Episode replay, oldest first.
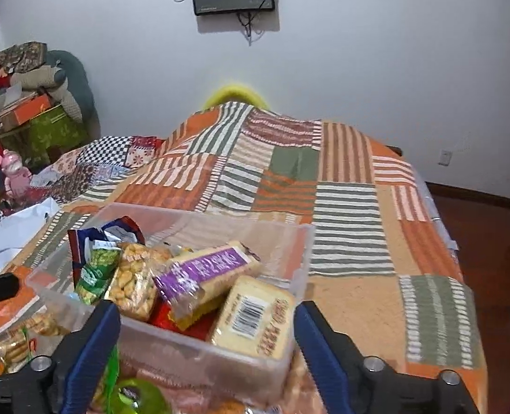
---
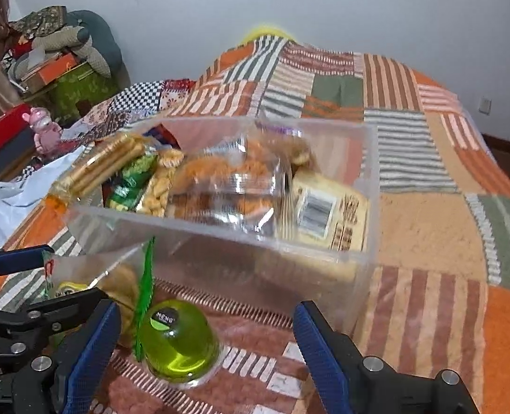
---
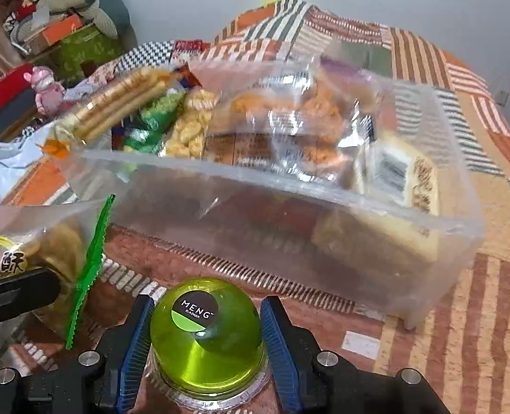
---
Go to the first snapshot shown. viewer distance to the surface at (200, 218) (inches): 12.2
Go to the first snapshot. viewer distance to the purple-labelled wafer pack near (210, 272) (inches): 8.8
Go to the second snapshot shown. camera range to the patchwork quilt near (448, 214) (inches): 9.1
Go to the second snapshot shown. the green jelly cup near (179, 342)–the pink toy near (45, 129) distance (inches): 43.1
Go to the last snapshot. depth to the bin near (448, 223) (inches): 3.5
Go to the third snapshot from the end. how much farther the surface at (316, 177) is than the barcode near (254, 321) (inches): 15.7
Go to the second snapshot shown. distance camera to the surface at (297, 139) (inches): 7.5
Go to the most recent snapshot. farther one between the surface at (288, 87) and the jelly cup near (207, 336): surface at (288, 87)
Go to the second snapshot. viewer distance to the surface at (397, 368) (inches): 5.7
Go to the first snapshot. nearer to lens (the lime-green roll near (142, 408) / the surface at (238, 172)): lime-green roll near (142, 408)
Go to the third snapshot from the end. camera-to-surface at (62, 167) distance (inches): 39.9
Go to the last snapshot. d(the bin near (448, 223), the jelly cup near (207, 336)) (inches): 3.7
